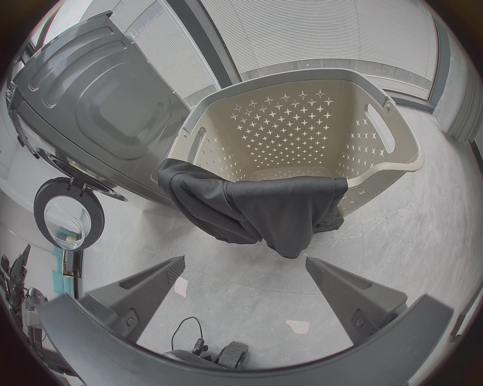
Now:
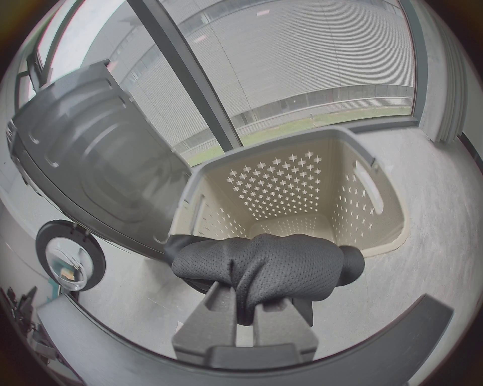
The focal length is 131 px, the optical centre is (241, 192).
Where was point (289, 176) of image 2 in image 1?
[297, 117]
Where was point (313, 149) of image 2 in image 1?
[324, 89]
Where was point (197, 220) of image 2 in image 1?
[196, 151]
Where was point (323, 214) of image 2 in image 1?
[326, 168]
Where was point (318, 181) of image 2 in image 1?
[326, 127]
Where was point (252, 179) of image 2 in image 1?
[257, 117]
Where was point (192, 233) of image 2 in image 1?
[189, 161]
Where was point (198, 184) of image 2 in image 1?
[199, 116]
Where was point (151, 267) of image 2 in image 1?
[149, 218]
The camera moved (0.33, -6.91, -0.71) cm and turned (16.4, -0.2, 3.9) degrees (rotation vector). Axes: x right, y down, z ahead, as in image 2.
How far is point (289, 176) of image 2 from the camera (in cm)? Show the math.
Same point in image 1: (297, 117)
Lens distortion: too large to triangulate
Depth ≈ 34.4 cm
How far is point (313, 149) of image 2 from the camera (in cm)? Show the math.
Same point in image 1: (324, 89)
Lens distortion: too large to triangulate
Depth ≈ 26.8 cm
